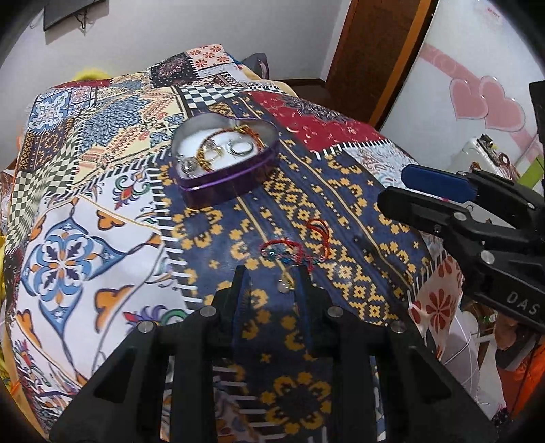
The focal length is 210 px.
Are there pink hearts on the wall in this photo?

Yes, there are pink hearts on the wall.

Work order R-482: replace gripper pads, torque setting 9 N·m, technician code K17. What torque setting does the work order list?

9 N·m

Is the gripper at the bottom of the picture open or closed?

The gripper is open.

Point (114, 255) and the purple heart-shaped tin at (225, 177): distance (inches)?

4.3 in

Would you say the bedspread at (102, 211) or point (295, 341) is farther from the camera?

the bedspread at (102, 211)

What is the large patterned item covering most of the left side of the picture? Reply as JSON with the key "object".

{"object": "patchwork-print bedspread"}

